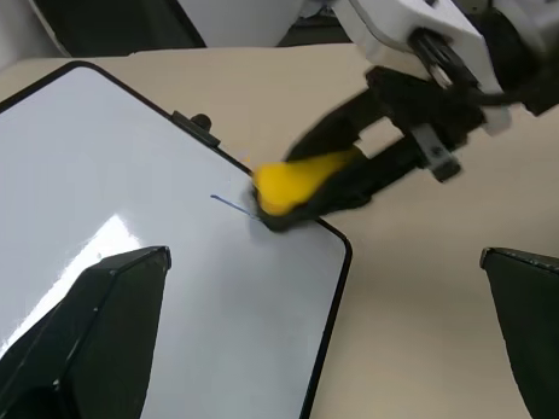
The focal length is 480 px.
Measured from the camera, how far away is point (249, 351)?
0.720 feet

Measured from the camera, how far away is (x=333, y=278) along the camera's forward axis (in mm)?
274

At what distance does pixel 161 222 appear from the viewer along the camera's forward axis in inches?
9.41

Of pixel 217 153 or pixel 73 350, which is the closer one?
pixel 73 350

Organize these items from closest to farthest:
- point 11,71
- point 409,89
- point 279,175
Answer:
point 409,89, point 279,175, point 11,71

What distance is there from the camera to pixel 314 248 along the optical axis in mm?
281

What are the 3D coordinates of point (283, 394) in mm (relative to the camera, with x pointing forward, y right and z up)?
(215, 2, -84)

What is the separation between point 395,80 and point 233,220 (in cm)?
11.1

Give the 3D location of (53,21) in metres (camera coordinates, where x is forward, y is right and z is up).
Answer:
(0.776, -0.361, 0.302)

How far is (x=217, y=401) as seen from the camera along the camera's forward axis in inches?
7.79

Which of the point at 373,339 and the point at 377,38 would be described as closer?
the point at 377,38

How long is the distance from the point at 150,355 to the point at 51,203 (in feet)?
0.50

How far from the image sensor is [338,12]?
0.625 feet

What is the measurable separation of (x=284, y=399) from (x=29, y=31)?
0.82m

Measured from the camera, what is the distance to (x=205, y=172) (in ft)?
0.91

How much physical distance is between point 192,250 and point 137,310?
0.16 m

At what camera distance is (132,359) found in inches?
3.11

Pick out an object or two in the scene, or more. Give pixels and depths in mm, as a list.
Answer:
- eraser (295, 184): 260 mm
- board (83, 207): 223 mm
